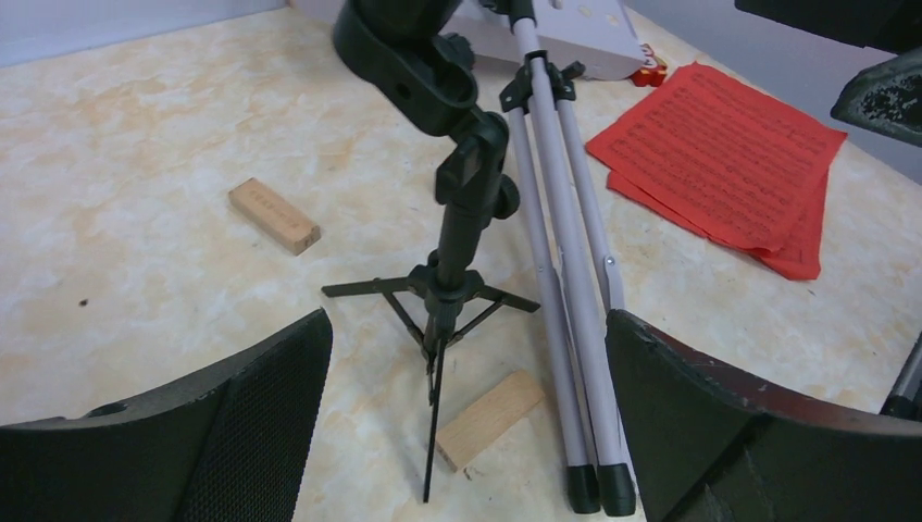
Do you agree or disagree: the gripper isn't to the left of the tan wooden block at [283, 222] in the wrist camera image.

agree

Would the tan wooden block at [283, 222] be in the half of this photo touching the neighbouring image if the neighbour went on the right?

no

